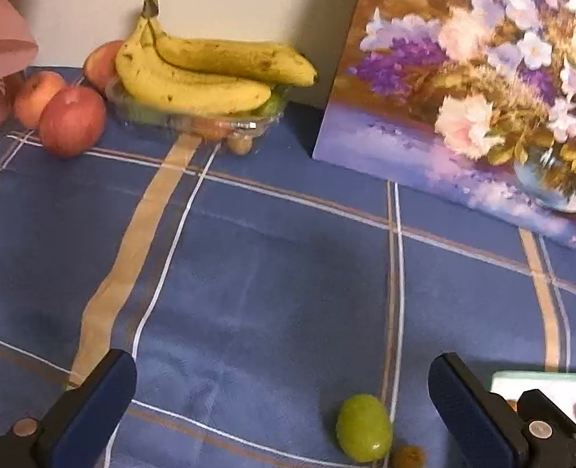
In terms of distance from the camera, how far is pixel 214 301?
261mm

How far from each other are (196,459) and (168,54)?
0.364m

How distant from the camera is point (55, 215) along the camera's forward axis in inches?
10.74

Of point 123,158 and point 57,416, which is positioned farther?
point 123,158

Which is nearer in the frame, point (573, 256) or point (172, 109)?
point (172, 109)

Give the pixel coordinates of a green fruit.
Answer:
(362, 428)

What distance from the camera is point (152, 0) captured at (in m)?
0.289

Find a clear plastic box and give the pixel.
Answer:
(193, 124)

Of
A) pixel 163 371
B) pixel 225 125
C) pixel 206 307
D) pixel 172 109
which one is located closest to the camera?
pixel 163 371

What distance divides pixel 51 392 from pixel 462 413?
0.253 meters

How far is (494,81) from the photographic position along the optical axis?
284 mm

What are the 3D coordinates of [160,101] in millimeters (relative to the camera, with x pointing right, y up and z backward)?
(-120, 127, -304)

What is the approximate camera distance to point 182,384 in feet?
0.725

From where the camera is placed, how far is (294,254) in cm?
29.9

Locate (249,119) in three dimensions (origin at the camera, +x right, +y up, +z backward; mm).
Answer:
(-37, 111, -327)

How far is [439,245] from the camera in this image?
1.125 feet

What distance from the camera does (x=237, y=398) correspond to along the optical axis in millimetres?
224

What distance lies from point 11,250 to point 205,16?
31.3 centimetres

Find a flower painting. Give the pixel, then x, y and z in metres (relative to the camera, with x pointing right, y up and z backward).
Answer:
[521, 73], at (0.236, 0.164, -0.271)

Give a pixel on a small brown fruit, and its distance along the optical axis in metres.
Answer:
[408,459], 0.203 metres

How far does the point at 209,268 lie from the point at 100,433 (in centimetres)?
20.5
